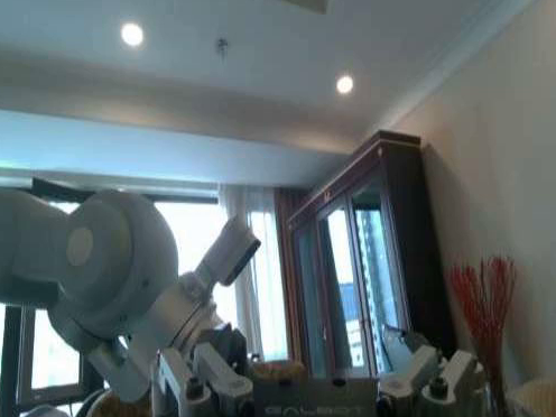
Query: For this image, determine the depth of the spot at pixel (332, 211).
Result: 3280 millimetres
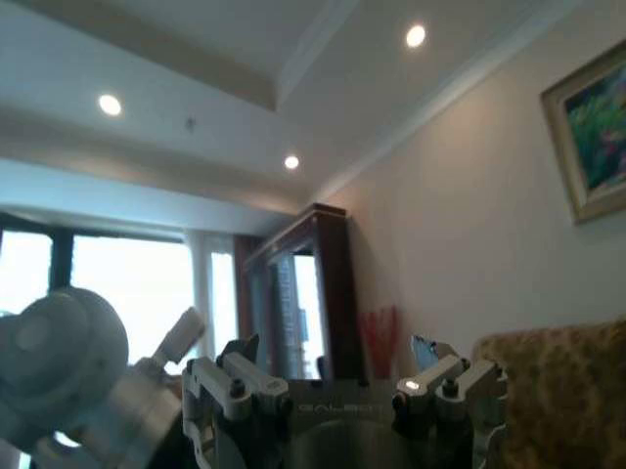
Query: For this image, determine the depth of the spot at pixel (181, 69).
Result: 2110 millimetres
